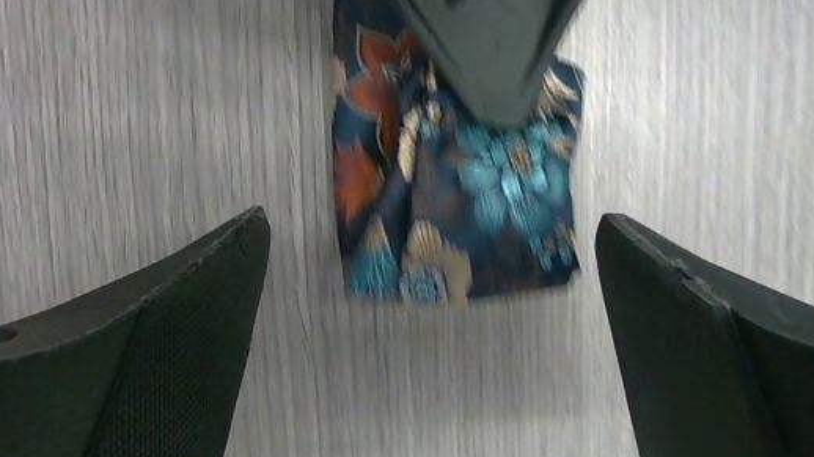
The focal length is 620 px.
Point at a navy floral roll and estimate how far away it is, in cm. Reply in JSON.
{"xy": [453, 204], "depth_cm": 14.0}
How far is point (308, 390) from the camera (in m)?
0.176
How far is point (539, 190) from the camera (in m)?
0.139
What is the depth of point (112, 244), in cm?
16.9
